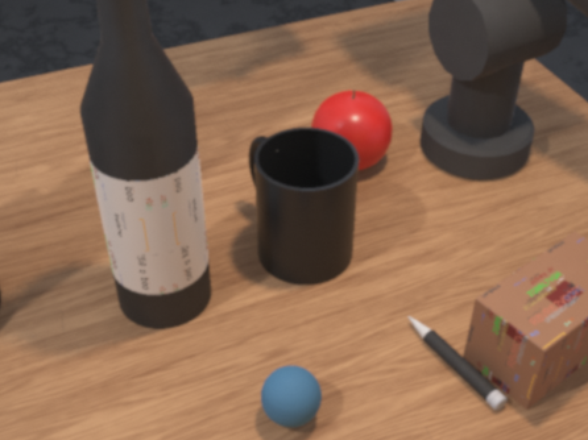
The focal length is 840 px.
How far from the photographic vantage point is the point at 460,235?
0.74 m

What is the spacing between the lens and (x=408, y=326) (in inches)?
26.17

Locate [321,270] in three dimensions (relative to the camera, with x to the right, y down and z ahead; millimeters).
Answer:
(22, 42, 689)

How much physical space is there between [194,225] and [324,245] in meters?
0.11

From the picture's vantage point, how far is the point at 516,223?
0.76 metres

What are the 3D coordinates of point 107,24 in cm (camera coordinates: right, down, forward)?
(-11.3, -11.9, 51.3)

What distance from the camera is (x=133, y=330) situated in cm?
66.2

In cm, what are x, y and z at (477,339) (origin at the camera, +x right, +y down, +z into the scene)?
(13.5, 8.8, 61.4)

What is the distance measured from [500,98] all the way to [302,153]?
198 millimetres

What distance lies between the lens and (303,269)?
0.69 meters

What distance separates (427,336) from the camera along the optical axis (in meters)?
0.64

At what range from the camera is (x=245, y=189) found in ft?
2.60

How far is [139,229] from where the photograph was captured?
0.59 metres

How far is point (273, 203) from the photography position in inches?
25.60
